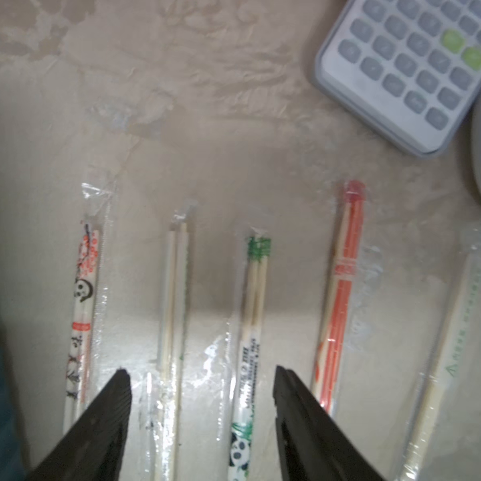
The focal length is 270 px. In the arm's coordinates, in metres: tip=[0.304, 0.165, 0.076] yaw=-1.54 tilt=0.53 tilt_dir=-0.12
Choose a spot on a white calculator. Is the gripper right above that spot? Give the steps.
White calculator: at (406, 57)
Spot straight below the gripper: (197, 341)
Error right in the picture: about 0.103 m
Error up in the picture: about 0.141 m
Picture right, in the arm's axes = (cos(yaw), sin(yaw)) = (cos(-1.54), sin(-1.54)) = (0.031, -1.000)
Picture up, in the arm's axes = (-sin(yaw), cos(yaw)) = (1.000, 0.031)
Move = error right * picture right + error up * picture up = 0.103 * (0.031, -1.000) + 0.141 * (1.000, 0.031) = (0.144, -0.099) m
Target = tip + move = (0.304, 0.165) + (0.144, -0.099) = (0.448, 0.066) m
Distance to move = sqrt(0.144^2 + (-0.099)^2) = 0.175 m
Lined up (within 0.02 m)? 0.175 >= 0.02, so no
